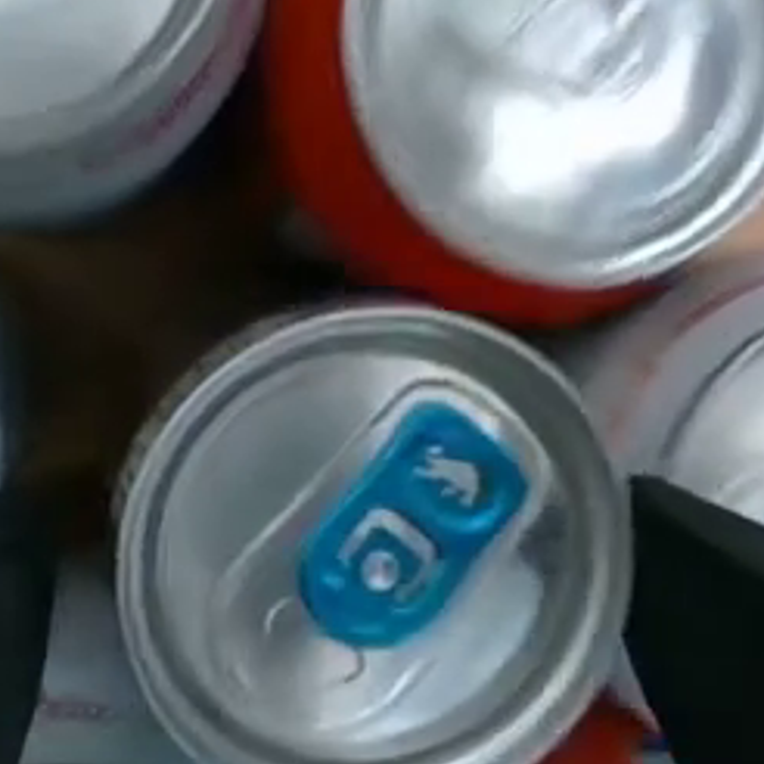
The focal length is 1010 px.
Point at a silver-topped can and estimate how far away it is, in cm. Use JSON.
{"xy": [380, 538], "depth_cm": 9.5}
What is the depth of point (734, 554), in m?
0.088
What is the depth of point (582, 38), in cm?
10.6
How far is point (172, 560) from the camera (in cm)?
9.3
